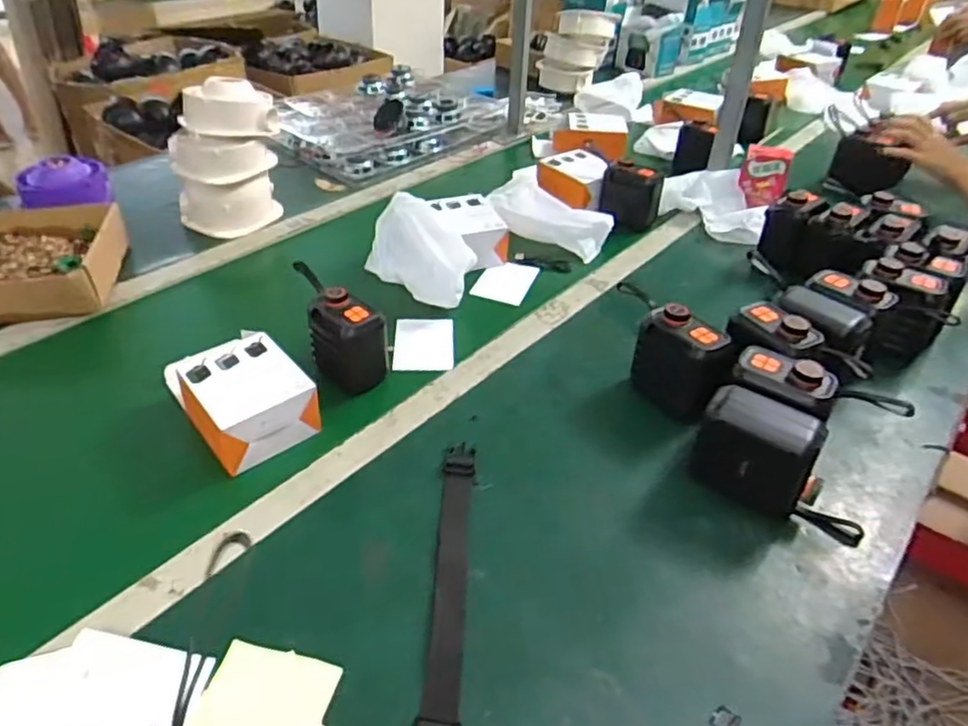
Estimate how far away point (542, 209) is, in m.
0.923
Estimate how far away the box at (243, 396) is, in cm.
65.4
